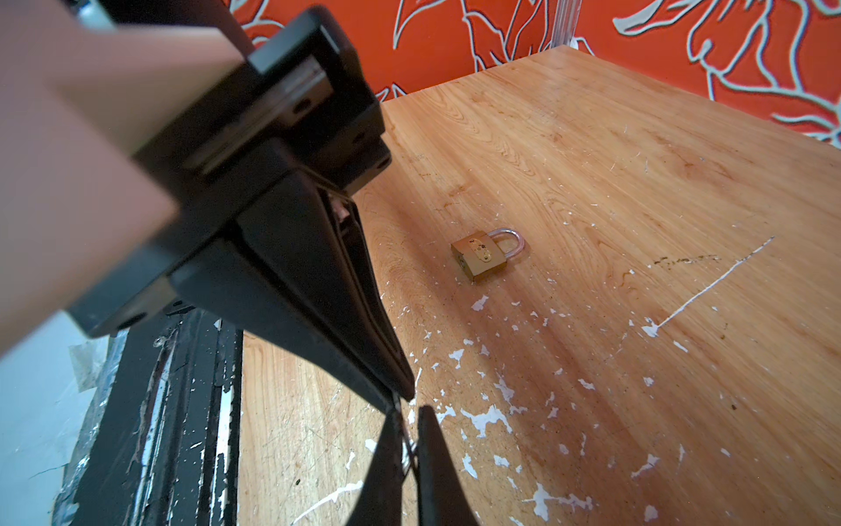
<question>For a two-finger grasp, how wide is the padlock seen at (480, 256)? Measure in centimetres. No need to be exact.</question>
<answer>5 centimetres.</answer>
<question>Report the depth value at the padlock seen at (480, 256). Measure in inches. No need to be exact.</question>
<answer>12 inches.</answer>
